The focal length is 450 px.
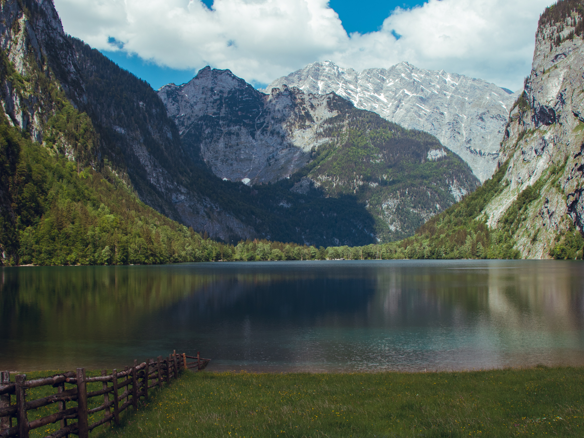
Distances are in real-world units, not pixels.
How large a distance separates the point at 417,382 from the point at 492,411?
858cm

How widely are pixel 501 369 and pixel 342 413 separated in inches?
712

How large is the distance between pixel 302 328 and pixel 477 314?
77.7ft

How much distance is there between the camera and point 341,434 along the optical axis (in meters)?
14.1

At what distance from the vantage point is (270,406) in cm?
1882

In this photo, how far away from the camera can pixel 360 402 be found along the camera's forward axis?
19544 millimetres

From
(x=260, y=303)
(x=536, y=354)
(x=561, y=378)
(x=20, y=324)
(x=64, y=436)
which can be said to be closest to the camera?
(x=64, y=436)

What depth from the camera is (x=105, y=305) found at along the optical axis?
69329mm

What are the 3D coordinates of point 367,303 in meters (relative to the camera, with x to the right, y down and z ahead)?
(12.45, 14.02, 73.82)

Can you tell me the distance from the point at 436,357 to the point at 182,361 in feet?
68.6

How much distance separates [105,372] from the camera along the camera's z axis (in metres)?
17.4

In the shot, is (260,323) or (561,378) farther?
(260,323)

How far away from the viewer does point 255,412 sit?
685 inches

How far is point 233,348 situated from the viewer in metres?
42.5

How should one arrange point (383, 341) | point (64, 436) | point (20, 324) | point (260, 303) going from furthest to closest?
point (260, 303) > point (20, 324) > point (383, 341) > point (64, 436)

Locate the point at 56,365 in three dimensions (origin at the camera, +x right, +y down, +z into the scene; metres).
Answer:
(-18.23, 11.40, 34.93)

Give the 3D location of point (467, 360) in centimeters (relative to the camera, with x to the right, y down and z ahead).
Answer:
(1424, 1154, 3629)

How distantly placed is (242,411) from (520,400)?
11.9m

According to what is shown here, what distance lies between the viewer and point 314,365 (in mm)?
35712

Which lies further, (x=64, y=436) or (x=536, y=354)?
(x=536, y=354)

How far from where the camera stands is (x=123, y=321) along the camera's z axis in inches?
2218

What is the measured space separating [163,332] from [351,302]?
35.5 meters

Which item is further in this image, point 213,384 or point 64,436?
point 213,384
